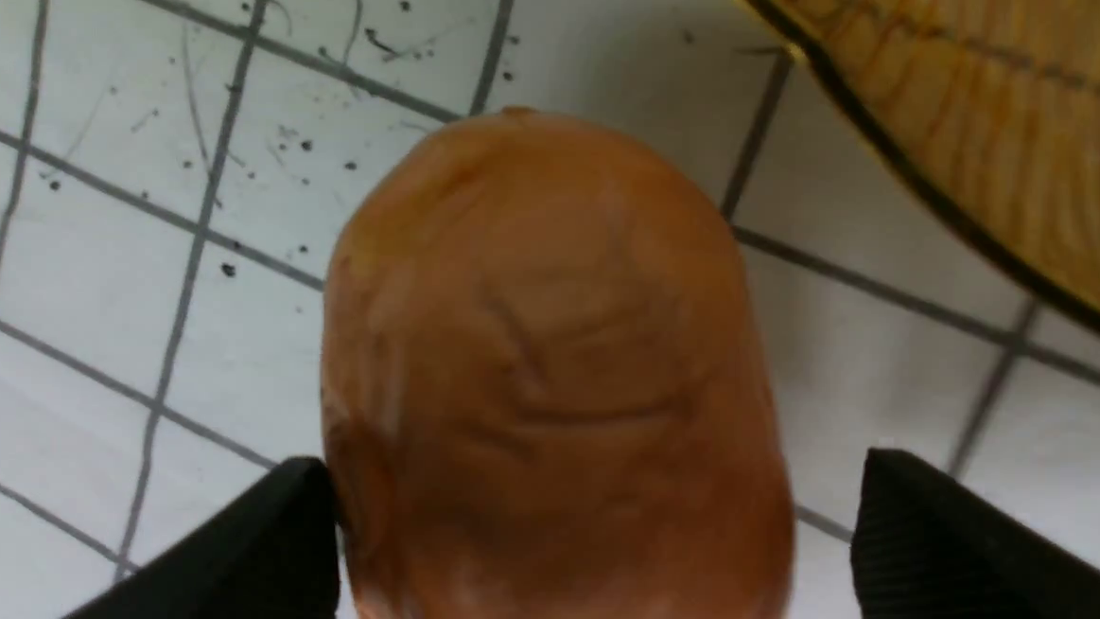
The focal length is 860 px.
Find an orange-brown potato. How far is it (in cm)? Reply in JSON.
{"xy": [546, 345], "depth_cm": 9.4}
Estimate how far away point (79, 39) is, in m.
0.174
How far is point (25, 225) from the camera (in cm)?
18.5
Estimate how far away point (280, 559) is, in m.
0.099
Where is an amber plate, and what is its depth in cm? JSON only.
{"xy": [981, 79], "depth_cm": 12.5}
